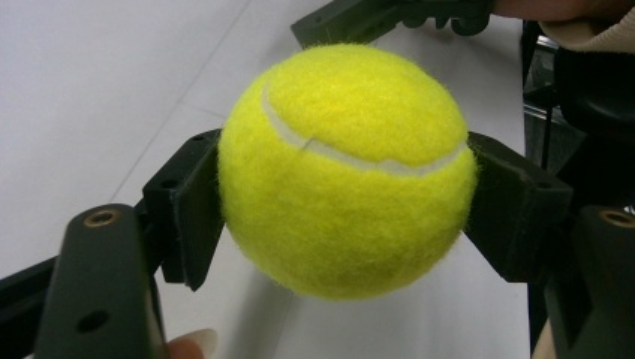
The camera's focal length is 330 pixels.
**Ignore everything else; how wide is the yellow-green tennis ball at (346, 168)?
(A) 0.036 meters (B) 0.067 meters (C) 0.125 meters**
B

**Need depth of the yellow-green tennis ball at (346, 168) from the camera.
(A) 0.149 meters (B) 0.032 meters (C) 0.069 meters**
C

